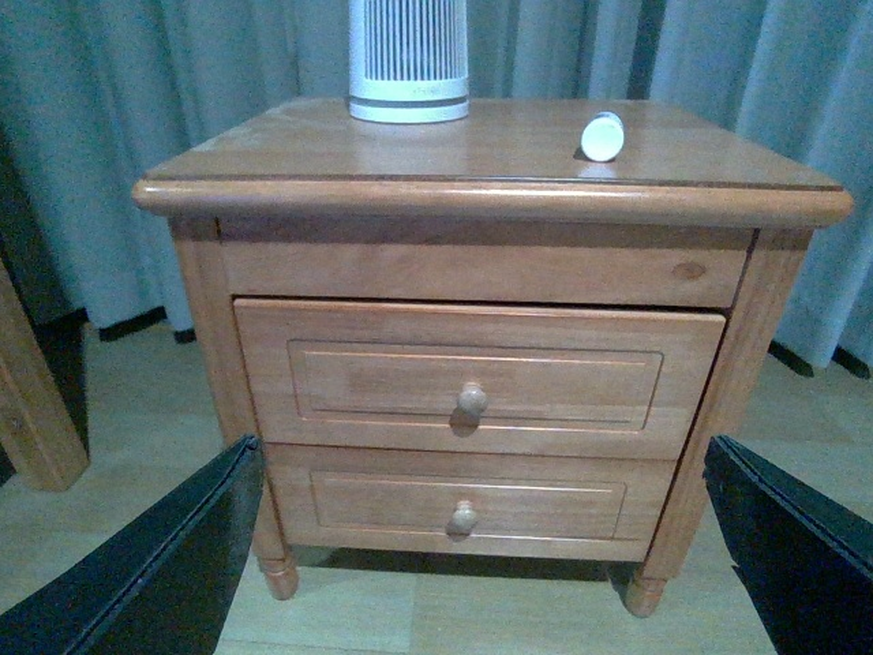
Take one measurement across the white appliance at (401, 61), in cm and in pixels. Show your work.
Real size ≈ 11.7 cm
Edge pixels: (351, 61), (467, 61)
Apparent size = 467 - 351 = 116 px
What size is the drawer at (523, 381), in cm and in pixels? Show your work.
Real size ≈ 37.4 cm
Edge pixels: (248, 372), (703, 387)
Apparent size = √((703 - 248)² + (387 - 372)²) = 455 px
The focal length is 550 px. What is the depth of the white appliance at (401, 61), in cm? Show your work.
Depth = focal length × real size / apparent size = 550 × 11.7 / 116 = 55.5 cm
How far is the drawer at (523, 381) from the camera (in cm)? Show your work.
Depth = focal length × real size / apparent size = 550 × 37.4 / 455 = 45.2 cm
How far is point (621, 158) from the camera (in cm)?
40.5
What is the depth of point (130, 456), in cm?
84.7
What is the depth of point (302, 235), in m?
0.386
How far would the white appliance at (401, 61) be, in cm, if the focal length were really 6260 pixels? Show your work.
Depth = focal length × real size / apparent size = 6260 × 11.7 / 116 = 631.4 cm
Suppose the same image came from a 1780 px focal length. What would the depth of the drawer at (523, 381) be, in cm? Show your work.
Depth = focal length × real size / apparent size = 1780 × 37.4 / 455 = 146.3 cm
